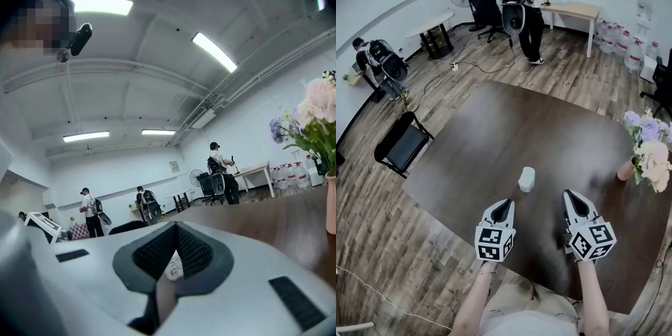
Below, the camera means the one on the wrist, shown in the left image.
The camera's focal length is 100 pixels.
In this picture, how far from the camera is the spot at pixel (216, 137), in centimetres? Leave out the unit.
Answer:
325.0
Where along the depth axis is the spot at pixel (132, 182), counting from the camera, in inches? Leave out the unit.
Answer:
141.2
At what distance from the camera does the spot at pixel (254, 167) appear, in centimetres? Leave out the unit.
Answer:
186.2
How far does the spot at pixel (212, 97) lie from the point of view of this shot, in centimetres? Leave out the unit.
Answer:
237.3
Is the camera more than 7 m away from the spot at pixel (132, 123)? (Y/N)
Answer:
N
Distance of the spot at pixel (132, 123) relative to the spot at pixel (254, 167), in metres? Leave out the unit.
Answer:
3.651
